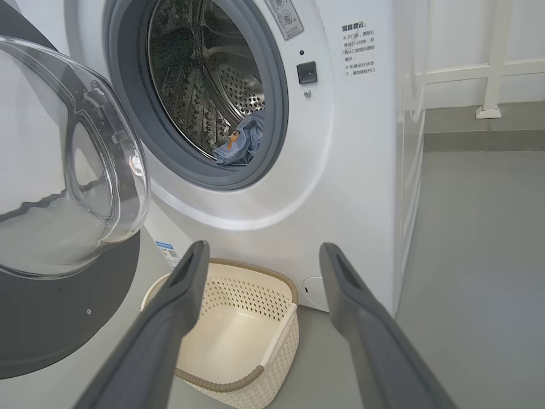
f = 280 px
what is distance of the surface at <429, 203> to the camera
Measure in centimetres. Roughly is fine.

75

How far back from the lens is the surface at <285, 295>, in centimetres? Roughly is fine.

49

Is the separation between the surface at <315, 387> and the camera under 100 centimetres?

yes

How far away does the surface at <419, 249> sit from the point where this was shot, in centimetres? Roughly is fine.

63

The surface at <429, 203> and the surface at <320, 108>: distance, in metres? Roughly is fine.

0.56

